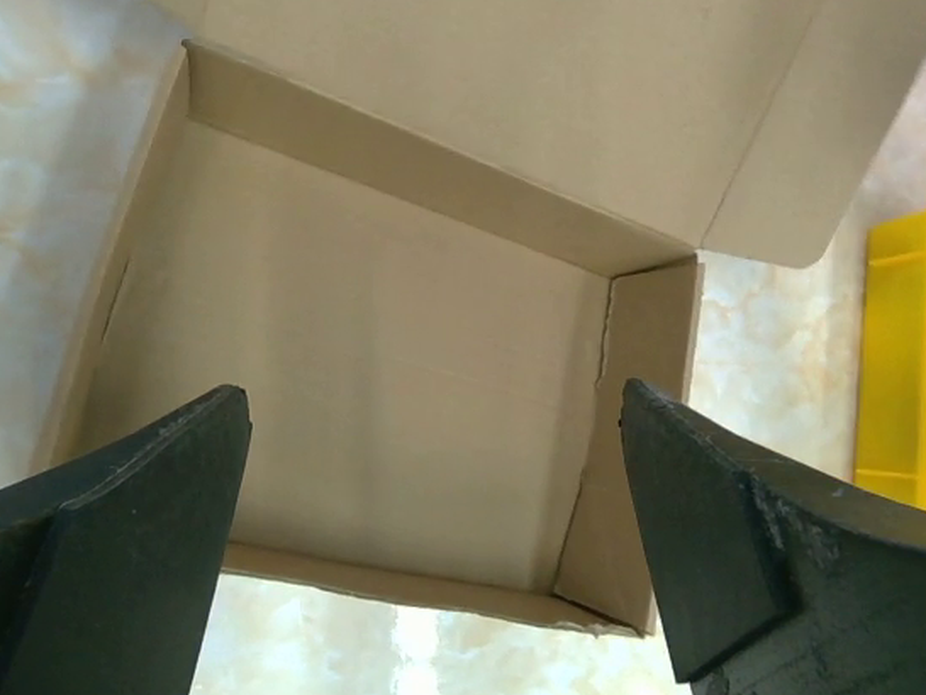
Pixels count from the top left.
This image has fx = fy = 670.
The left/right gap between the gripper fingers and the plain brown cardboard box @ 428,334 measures 0.2 cm left.
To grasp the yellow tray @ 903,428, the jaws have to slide right.
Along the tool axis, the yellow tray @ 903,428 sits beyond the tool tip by 14.4 cm.
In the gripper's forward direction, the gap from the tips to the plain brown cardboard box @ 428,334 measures 12.5 cm.
